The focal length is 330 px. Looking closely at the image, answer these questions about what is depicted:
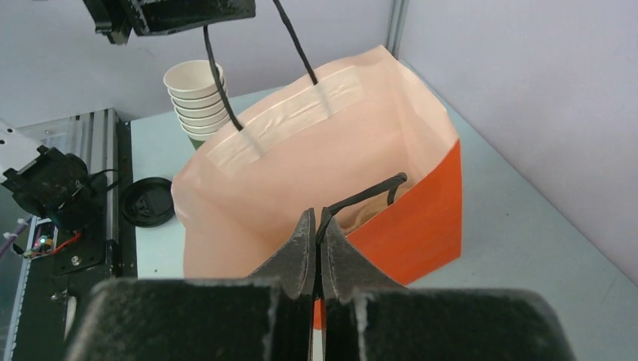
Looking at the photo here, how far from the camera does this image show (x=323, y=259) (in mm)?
91

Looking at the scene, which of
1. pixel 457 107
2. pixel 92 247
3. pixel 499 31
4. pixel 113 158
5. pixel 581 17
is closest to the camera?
pixel 581 17

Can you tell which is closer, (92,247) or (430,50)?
(92,247)

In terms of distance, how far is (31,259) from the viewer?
0.502 meters

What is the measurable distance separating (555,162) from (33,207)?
0.819m

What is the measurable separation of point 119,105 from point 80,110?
8.0 centimetres

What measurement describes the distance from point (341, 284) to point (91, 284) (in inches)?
21.82

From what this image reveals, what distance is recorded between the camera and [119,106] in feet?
2.461

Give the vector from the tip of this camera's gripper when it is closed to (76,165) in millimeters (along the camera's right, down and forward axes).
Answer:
(-363, -40, 327)

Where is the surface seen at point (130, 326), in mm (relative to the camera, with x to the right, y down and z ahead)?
(-18, 14, 31)

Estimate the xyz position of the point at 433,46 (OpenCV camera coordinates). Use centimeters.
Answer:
(26.4, -31.8, 76.2)

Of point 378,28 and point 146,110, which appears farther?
point 378,28

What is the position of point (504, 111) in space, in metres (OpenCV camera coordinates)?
(0.357, -0.135, 0.631)

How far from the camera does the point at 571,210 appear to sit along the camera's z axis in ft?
1.834

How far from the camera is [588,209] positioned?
530 mm

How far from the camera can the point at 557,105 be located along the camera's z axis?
0.528 metres

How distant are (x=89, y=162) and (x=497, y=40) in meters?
0.822

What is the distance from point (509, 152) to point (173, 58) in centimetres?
74.3

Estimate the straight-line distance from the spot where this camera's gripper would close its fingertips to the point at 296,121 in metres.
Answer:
0.138

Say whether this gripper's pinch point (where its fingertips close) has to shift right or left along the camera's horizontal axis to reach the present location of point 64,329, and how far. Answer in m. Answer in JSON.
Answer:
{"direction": "left", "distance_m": 0.352}

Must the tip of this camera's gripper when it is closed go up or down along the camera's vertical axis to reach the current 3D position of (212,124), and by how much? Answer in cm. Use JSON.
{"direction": "up", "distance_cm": 10.8}

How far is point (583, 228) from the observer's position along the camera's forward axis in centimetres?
54.7

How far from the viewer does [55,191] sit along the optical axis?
452 millimetres

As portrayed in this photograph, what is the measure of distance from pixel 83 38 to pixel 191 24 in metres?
0.558

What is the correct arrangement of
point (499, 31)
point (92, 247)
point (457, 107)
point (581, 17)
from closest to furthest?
1. point (581, 17)
2. point (92, 247)
3. point (499, 31)
4. point (457, 107)

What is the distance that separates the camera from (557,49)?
501mm
